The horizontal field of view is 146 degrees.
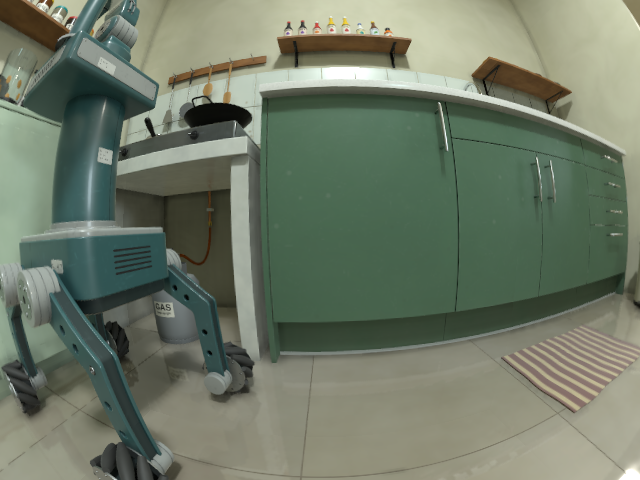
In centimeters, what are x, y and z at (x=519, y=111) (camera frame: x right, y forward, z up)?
(76.6, 65.7, 49.3)

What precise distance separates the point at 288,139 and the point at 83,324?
27.40 inches

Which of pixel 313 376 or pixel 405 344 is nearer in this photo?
pixel 313 376

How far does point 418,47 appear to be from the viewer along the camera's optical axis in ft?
4.080

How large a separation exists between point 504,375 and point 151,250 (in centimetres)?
97.1

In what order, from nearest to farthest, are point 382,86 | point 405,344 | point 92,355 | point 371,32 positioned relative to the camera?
point 92,355 → point 382,86 → point 405,344 → point 371,32

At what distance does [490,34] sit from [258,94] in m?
1.931

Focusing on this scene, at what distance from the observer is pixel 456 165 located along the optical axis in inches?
28.05

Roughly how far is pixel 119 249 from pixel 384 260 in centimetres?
67.2

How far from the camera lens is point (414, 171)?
718 millimetres

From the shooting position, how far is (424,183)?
719 millimetres

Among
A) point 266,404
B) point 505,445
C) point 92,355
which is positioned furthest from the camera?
point 266,404

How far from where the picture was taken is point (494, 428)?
0.345 metres

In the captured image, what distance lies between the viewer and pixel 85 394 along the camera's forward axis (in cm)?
39.3

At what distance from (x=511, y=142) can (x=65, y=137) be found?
1322mm

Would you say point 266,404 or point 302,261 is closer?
point 266,404

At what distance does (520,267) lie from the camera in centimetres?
72.2

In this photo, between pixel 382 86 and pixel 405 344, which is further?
pixel 405 344

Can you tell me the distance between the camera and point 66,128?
295 millimetres

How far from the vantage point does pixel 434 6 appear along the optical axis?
1.210 metres

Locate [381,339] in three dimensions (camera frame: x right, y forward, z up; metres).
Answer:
(0.215, 0.813, -0.348)

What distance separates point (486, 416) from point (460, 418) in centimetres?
6.7

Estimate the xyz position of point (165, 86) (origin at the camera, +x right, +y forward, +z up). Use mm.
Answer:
(-1087, 1298, 1080)
